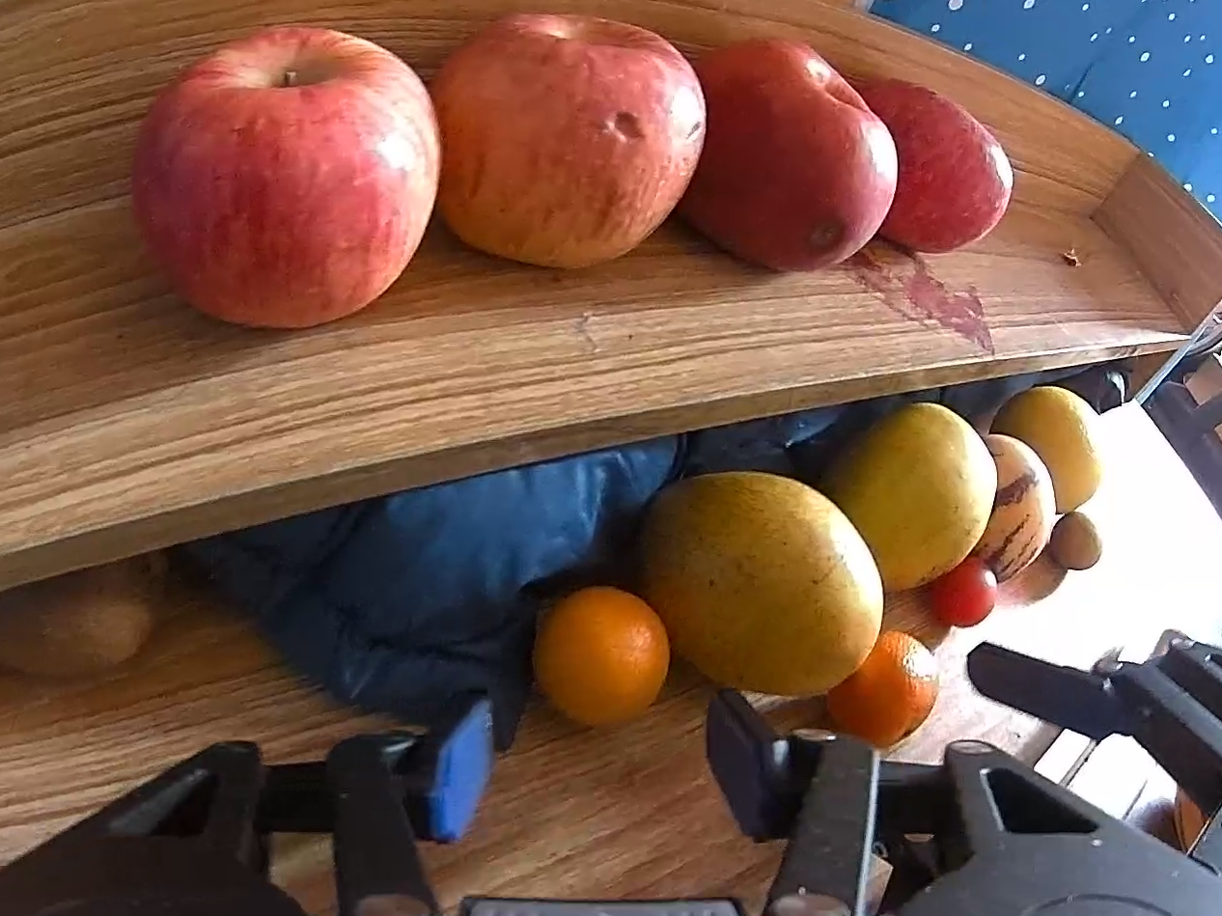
If I poke the striped yellow melon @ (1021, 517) on its right side, will it slide toward the centre of the photo?
A) yes B) no
Answer: A
If the robot pushed the striped yellow melon sideways toward the orange @ (603, 648), would it push to the right or left, as seen by the camera?
A) left B) right
Answer: A
